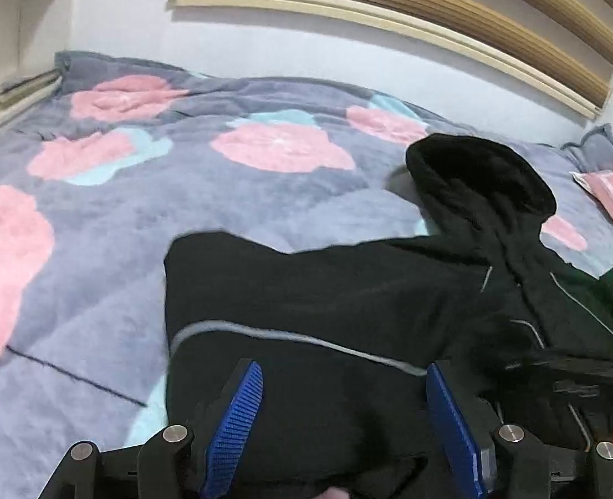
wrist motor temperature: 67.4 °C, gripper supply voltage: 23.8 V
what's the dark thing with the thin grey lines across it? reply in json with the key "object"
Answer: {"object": "black jacket"}
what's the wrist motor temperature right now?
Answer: 67.4 °C
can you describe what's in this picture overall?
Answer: a black jacket with thin grey piping is laid out on a bed with a greyish-purple cover patterned with big pink and light blue shapes. two gripper fingers with blue ridged pads reach in from the bottom edge. behind the bed there's a pale surface with a brown and cream strip along the top.
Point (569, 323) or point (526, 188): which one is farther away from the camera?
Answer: point (526, 188)
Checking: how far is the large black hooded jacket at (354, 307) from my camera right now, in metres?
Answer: 0.242
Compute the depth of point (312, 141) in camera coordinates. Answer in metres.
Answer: 0.565
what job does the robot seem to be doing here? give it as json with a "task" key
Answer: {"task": "handling or folding a piece of clothing on a bed"}
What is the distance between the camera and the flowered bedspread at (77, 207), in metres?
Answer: 0.331
